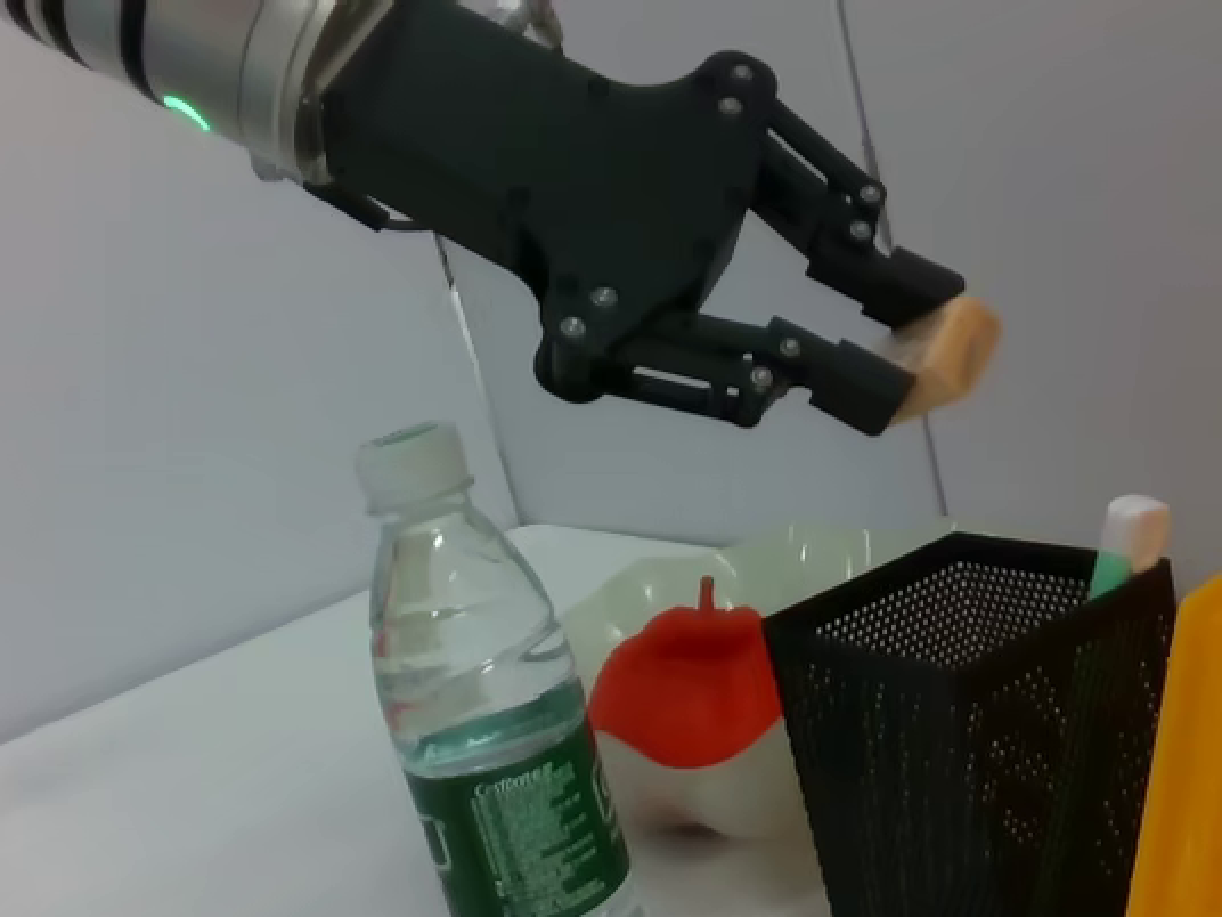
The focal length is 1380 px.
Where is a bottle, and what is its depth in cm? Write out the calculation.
Position in the image: (479, 690)
Edge pixels: (396, 744), (581, 686)
Size in pixels = √((581 - 396)² + (744 - 686)²) = 194 px
Real size ≈ 5.8 cm
Distance from the camera = focal length · real size / size in pixels = 1380 · 5.8 / 194 = 41.3 cm
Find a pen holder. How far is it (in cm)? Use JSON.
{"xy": [972, 705], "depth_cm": 31.0}
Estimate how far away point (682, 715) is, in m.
0.48
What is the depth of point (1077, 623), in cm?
31.7
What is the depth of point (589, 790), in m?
0.41
